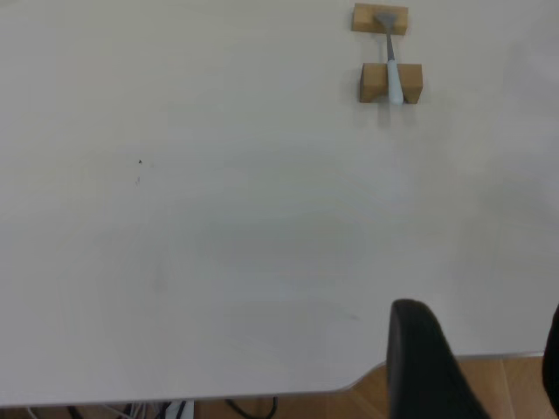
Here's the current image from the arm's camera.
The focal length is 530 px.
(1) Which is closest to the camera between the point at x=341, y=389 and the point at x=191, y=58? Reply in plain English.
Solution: The point at x=341, y=389.
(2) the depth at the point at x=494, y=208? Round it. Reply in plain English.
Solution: Its depth is about 52 centimeters.
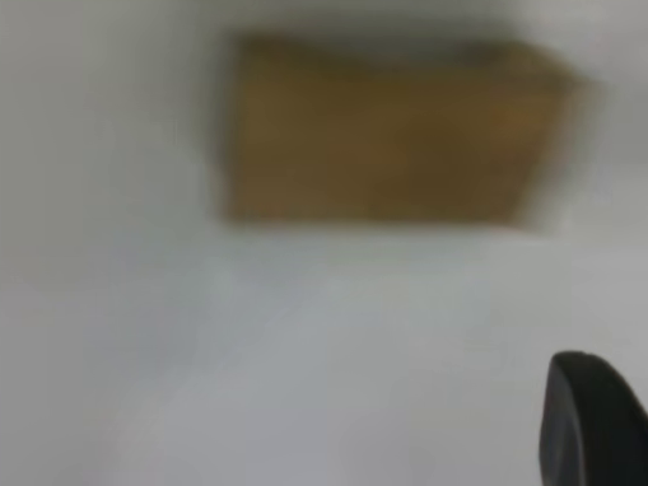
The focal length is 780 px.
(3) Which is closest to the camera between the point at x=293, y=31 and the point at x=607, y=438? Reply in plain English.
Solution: The point at x=607, y=438.
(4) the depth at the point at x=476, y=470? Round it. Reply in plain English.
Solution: Its depth is about 24 centimeters.
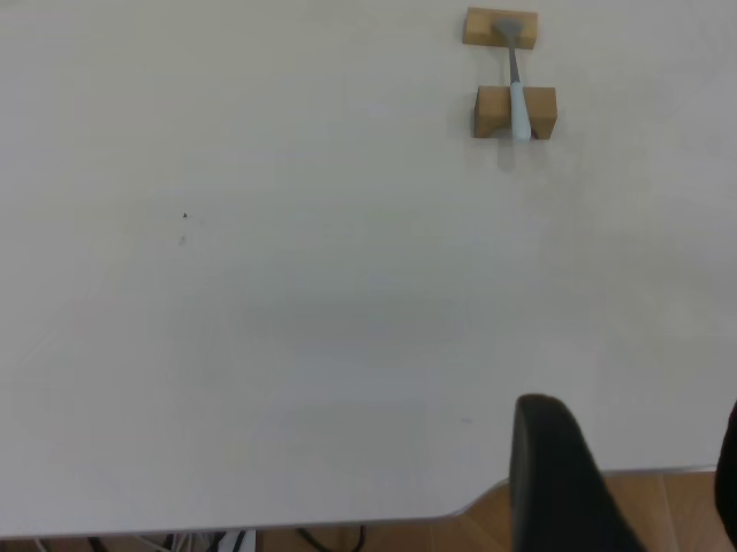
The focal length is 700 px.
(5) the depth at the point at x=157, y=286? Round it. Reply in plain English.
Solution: Its depth is about 53 centimeters.
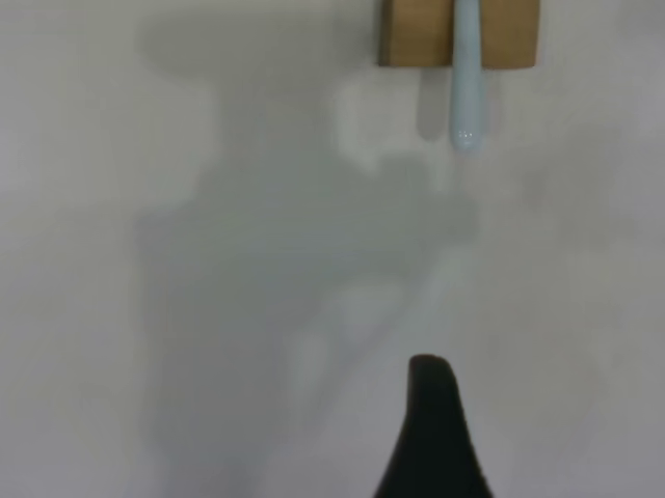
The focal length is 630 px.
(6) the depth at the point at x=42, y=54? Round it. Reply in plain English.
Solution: Its depth is about 28 centimeters.
